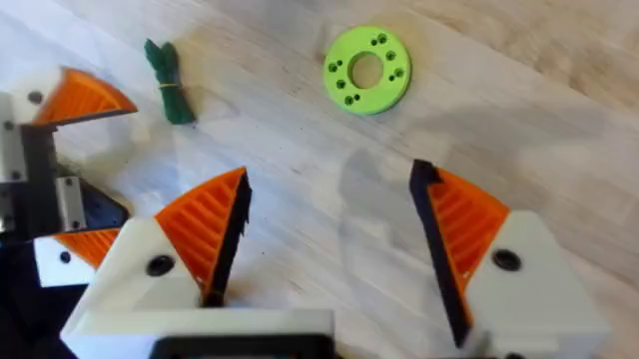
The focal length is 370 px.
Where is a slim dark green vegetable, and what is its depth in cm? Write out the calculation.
Pixel: (168, 81)
Edges: (159, 46), (184, 123)
Span in the image = √((184 - 159)² + (123 - 46)²) = 81 px
Physical span ≈ 9.5 cm
Distance = focal length · physical span / span in the image = 370 · 9.5 / 81 = 43.4 cm
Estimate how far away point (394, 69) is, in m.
0.378
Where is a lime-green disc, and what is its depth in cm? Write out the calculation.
Pixel: (366, 69)
Edges: (323, 70), (410, 70)
Span in the image = 410 - 323 = 87 px
Physical span ≈ 9.2 cm
Distance = focal length · physical span / span in the image = 370 · 9.2 / 87 = 39.1 cm
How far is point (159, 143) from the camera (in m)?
0.475
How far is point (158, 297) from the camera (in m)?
0.144
